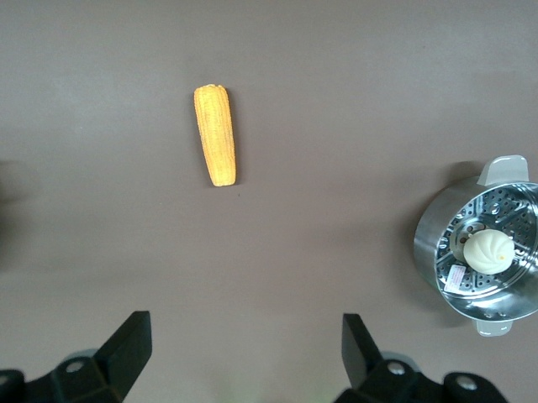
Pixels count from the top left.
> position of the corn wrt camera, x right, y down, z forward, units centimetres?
-8.7, -14.6, 48.1
